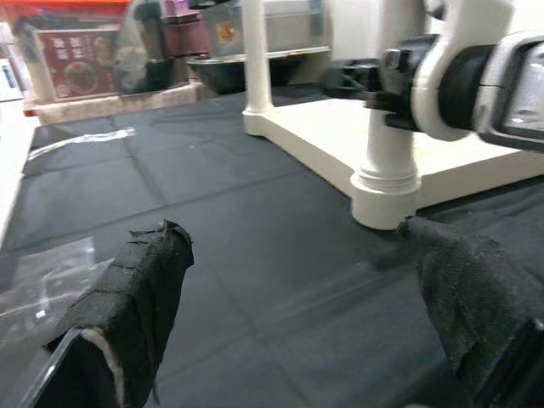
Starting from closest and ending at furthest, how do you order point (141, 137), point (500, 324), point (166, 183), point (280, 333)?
point (500, 324)
point (280, 333)
point (166, 183)
point (141, 137)

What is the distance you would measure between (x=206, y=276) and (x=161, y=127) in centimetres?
47.2

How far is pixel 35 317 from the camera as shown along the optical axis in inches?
8.86

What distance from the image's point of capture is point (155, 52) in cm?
116.0

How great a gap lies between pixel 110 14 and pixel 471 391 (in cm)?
126.1

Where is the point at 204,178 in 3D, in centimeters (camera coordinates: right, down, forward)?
(-8.3, -2.6, 41.7)

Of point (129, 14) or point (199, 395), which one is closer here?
point (199, 395)

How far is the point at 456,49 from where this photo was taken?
0.19 m

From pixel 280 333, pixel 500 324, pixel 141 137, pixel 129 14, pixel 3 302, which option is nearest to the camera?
pixel 500 324

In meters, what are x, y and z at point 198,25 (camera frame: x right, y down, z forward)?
(-0.246, -0.586, 1.139)

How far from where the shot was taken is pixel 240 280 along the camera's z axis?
0.25 metres

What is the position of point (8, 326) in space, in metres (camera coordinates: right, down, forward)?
(-0.171, 0.082, 0.220)

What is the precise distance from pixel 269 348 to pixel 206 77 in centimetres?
96.6

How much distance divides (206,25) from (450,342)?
3.773 ft

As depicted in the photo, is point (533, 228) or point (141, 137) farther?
point (141, 137)

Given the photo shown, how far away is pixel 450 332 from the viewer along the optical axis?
7.7 centimetres

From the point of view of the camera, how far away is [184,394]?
0.17 meters

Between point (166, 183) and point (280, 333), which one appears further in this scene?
point (166, 183)

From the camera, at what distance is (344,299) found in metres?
0.22

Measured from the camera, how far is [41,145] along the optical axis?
1.940ft

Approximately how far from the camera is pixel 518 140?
0.529ft

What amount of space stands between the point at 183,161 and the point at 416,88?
34.9cm

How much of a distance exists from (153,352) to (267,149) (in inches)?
17.57
